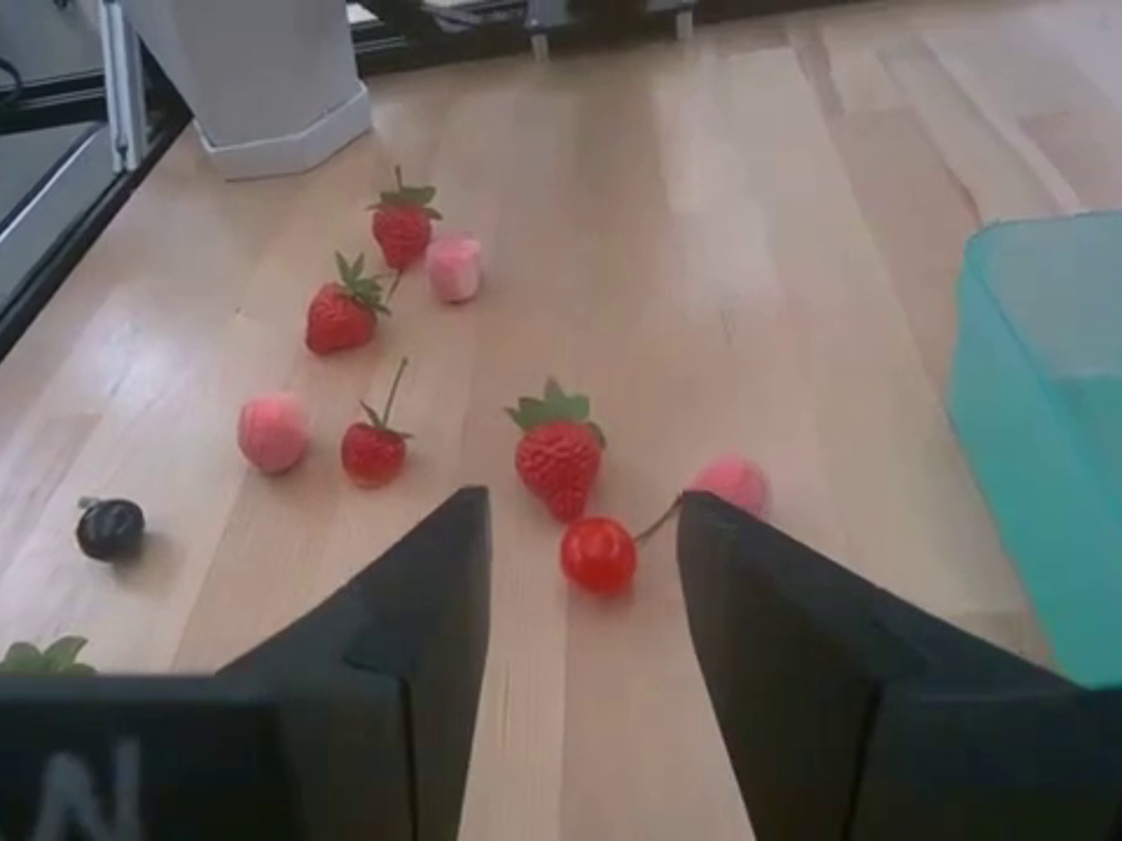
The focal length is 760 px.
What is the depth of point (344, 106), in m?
0.523
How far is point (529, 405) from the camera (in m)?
0.292
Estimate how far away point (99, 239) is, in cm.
51.4
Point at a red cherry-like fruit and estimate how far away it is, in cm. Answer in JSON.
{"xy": [599, 554], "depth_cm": 24.7}
